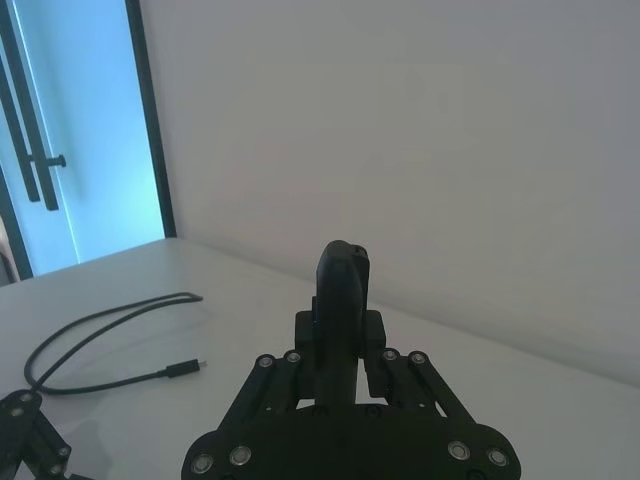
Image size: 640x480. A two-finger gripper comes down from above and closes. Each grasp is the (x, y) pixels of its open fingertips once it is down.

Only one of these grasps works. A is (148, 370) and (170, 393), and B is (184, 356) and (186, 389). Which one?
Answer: B

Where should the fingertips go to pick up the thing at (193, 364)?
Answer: [[167, 362], [187, 386]]

